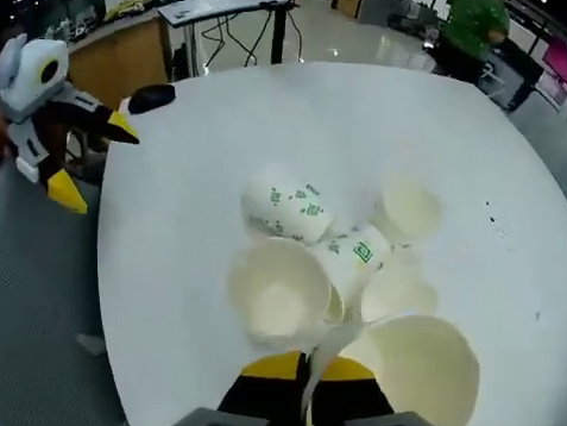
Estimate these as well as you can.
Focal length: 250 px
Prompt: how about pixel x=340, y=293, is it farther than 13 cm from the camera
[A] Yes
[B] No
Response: A

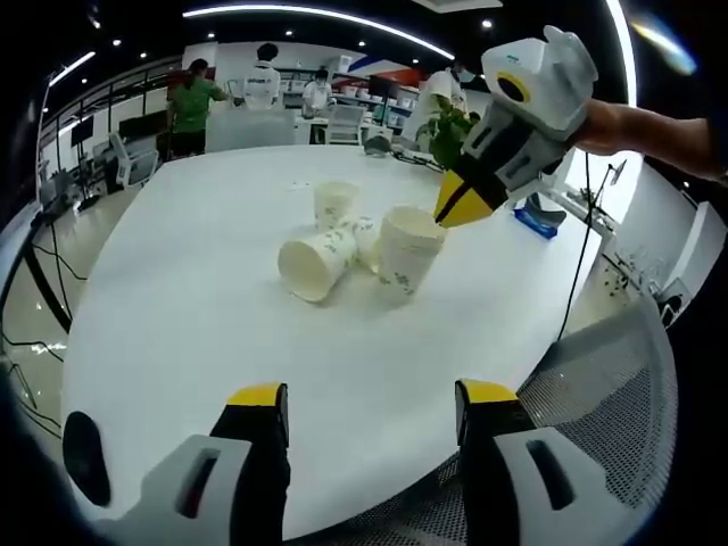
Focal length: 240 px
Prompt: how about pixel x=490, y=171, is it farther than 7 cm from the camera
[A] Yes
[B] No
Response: A

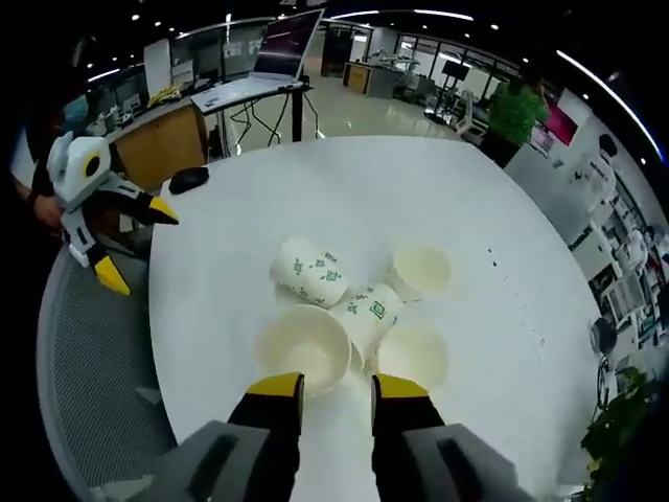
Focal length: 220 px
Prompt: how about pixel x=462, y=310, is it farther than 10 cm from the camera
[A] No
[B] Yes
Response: B

